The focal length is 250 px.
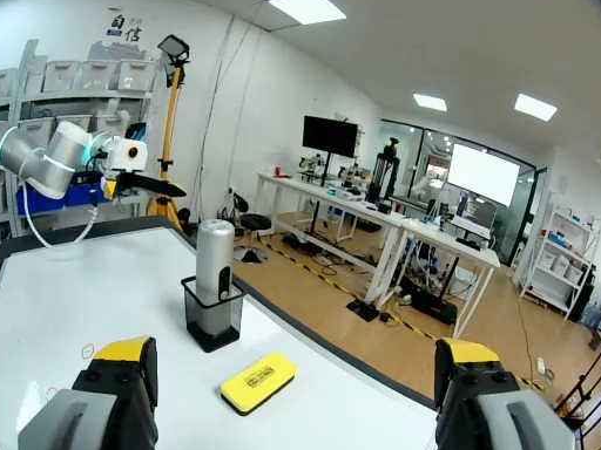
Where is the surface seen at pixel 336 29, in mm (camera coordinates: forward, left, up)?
(2238, -432, 2323)

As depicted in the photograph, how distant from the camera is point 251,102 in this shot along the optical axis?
107.73 inches

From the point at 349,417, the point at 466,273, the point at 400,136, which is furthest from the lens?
the point at 400,136

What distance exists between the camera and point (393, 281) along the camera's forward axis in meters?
2.279

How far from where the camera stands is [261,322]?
1.398 feet

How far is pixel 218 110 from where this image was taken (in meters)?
2.446

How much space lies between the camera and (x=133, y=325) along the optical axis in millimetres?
326

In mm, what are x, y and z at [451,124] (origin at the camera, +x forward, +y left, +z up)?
(4537, -3423, 2312)

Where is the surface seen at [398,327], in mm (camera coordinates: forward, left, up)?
(1689, -762, -785)

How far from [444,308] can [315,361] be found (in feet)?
6.948

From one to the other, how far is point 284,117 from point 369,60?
1.545 metres

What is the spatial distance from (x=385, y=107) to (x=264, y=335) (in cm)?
602.9

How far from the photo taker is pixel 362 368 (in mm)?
360

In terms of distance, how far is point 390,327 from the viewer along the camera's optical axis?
5.507ft

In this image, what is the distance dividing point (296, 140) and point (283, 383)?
3613 mm

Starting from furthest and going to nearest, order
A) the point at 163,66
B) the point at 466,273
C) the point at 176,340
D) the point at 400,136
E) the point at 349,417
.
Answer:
the point at 400,136 > the point at 466,273 > the point at 163,66 > the point at 176,340 > the point at 349,417

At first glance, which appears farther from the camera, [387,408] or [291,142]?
[291,142]

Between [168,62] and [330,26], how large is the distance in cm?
184.6

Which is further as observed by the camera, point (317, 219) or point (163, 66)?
point (317, 219)

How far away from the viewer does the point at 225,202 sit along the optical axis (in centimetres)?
296.5

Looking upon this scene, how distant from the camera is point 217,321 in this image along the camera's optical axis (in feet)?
1.069

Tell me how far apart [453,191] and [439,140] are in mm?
3085

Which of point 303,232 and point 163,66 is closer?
point 163,66
